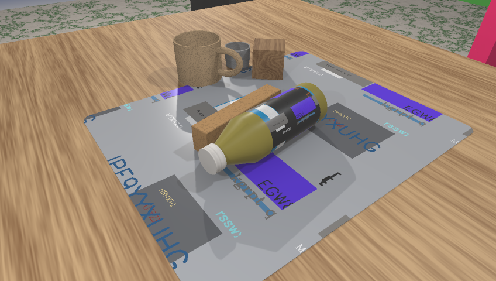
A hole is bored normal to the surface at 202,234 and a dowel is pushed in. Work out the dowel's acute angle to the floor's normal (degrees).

0 degrees

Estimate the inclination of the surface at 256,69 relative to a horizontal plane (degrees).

90 degrees

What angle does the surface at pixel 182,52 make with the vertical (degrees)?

0 degrees

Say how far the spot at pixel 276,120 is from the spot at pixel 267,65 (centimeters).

19.7 centimeters

